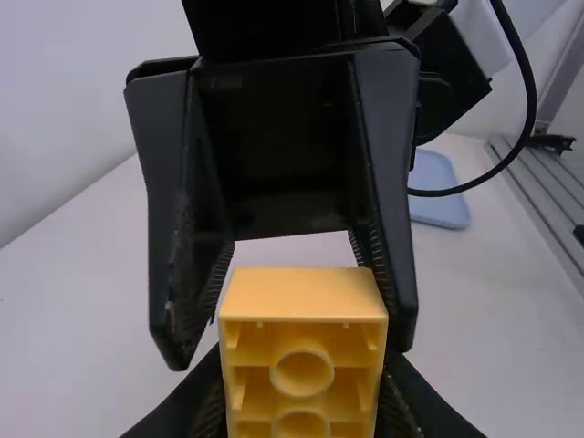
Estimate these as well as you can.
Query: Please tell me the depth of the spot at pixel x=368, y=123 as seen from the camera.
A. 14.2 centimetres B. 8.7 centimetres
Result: B
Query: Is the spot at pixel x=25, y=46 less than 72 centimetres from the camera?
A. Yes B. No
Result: A
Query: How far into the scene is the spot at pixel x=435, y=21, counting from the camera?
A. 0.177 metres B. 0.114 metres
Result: A
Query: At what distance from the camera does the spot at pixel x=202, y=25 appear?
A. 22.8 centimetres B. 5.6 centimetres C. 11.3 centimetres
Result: C
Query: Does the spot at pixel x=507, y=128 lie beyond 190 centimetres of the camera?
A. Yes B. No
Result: B
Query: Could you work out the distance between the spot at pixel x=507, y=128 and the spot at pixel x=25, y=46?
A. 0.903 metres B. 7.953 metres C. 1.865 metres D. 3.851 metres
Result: A
